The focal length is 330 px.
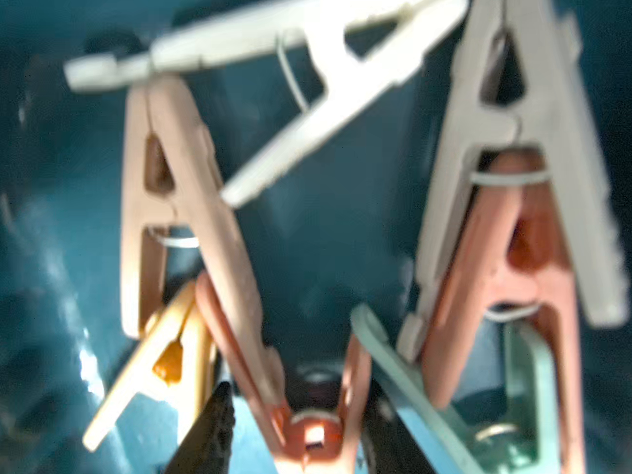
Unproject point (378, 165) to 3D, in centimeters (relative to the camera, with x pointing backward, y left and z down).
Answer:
(-7.7, -1.4, -1.6)

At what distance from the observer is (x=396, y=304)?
0.09m

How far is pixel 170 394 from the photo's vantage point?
0.09 meters

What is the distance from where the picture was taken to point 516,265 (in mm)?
75

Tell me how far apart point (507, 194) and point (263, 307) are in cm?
6.2

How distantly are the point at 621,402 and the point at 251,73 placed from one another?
0.11 metres

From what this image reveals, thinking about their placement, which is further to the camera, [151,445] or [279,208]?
[151,445]

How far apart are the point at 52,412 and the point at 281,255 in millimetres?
78

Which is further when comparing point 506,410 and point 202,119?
point 506,410

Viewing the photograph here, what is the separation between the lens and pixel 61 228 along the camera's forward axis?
0.265 feet

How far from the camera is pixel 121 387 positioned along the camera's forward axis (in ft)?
0.28

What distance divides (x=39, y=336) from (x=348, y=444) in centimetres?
8.8

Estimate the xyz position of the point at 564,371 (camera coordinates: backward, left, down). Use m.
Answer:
(-0.082, -0.056, 0.028)

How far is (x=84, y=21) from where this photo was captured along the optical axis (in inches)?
2.45

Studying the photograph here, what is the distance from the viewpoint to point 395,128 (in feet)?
0.24

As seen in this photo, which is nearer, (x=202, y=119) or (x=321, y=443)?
(x=202, y=119)

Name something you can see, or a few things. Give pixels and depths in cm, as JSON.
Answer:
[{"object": "pink clothespin", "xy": [311, 434], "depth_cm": 9.5}]

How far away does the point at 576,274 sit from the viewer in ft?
0.21
